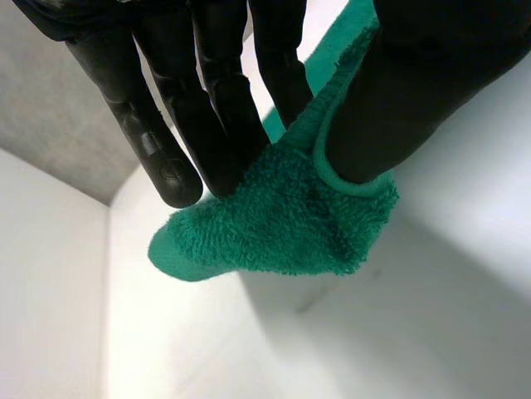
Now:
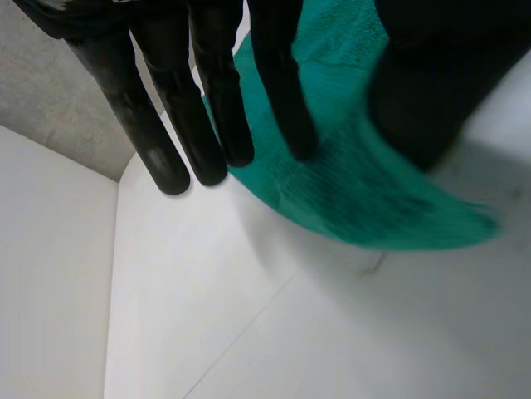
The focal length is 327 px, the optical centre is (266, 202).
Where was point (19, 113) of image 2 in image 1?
[25, 142]
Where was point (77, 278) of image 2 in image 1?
[77, 296]
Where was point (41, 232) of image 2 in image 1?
[46, 254]
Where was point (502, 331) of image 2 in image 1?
[361, 346]
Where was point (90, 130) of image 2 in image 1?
[87, 159]
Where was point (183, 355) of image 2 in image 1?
[176, 360]
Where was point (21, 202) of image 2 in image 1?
[29, 226]
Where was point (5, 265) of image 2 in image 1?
[19, 284]
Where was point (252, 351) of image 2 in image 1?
[228, 357]
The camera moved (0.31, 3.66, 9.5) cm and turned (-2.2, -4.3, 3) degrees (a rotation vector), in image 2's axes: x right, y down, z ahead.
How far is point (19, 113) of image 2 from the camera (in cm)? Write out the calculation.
In image 1: (25, 142)
Lens distortion: small
With the camera's turn undone = (25, 142) rotated by (2.2, 4.3, -3) degrees = (57, 144)
Shift in x = 57 − 19 = 38 px
Pixels from centre = 57 − 266 = -209 px
Depth = (focal length × move right − pixels from centre × move ahead) ÷ shift = (327 × 0.31 − (-209) × 9.5) ÷ 38 = (101.37 − (-1985.5)) ÷ 38 = 2086.87 ÷ 38 = 54.9 cm
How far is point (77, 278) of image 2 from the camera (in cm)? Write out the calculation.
In image 1: (77, 296)
Lens distortion: small
With the camera's turn undone = (77, 296) rotated by (2.2, 4.3, -3) degrees = (115, 288)
Shift in x = 115 − 77 = 38 px
Pixels from centre = 115 − 266 = -151 px
Depth = (focal length × move right − pixels from centre × move ahead) ÷ shift = (327 × 0.31 − (-151) × 9.5) ÷ 38 = (101.37 − (-1434.5)) ÷ 38 = 1535.87 ÷ 38 = 40.4 cm
